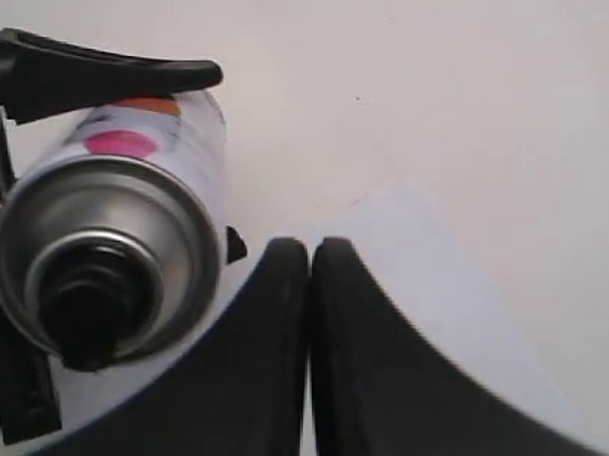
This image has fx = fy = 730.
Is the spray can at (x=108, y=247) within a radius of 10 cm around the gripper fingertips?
yes
